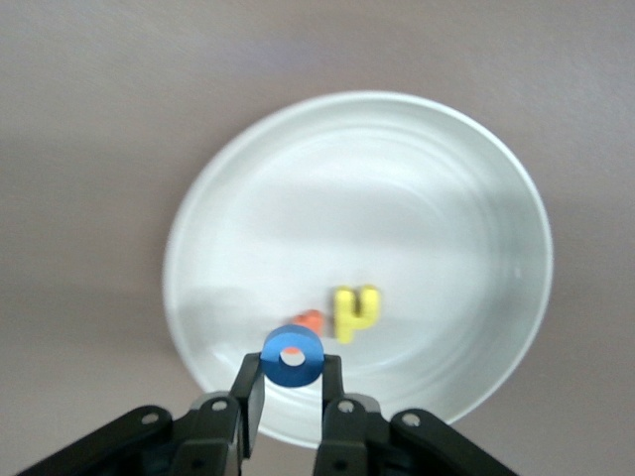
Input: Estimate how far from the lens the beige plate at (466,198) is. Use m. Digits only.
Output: 0.207
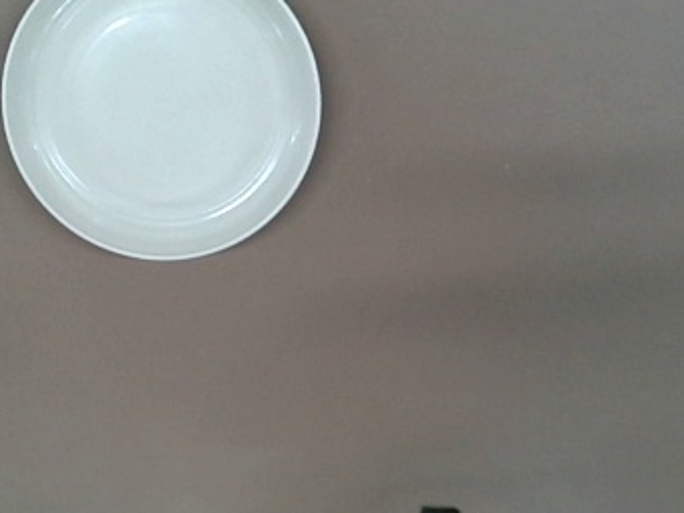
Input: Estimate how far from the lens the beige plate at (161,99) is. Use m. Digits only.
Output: 0.492
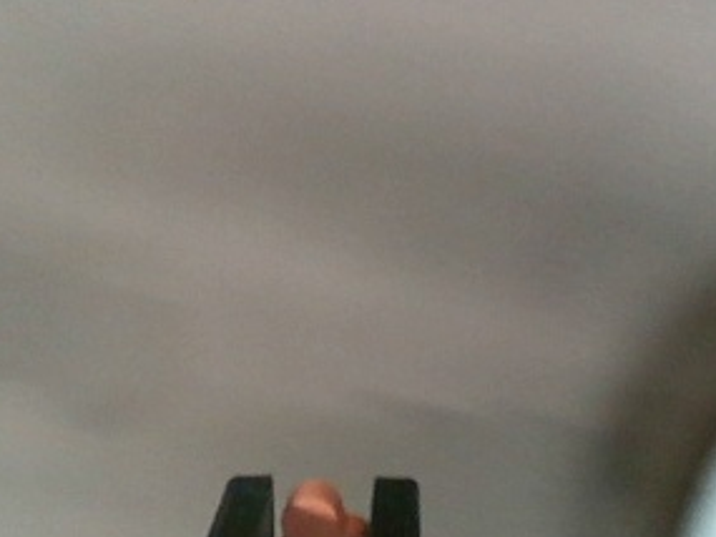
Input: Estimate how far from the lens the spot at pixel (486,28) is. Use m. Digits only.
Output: 0.202
